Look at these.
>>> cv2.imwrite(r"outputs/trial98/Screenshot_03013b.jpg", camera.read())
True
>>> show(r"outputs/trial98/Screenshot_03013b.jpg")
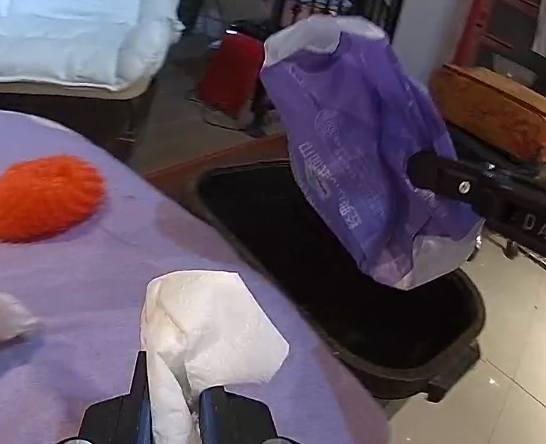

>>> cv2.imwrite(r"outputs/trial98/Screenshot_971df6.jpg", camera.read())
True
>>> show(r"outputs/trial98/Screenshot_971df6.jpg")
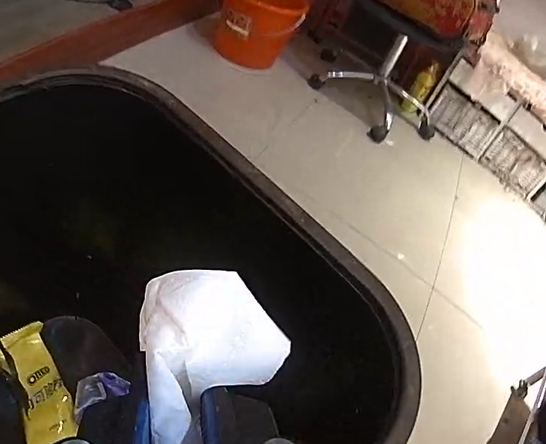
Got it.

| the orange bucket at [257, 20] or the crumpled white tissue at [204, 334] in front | crumpled white tissue |
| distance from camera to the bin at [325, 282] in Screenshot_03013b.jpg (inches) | 22.4 |
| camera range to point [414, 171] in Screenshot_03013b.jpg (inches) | 9.1 |
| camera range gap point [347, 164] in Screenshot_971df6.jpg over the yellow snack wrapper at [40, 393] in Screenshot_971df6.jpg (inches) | 39.9 |
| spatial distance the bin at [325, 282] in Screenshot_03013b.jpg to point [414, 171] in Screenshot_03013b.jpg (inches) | 13.8 |
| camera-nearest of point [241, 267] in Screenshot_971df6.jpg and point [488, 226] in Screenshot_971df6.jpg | point [241, 267] in Screenshot_971df6.jpg |
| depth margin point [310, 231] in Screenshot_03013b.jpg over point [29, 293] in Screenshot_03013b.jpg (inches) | 13.2 |
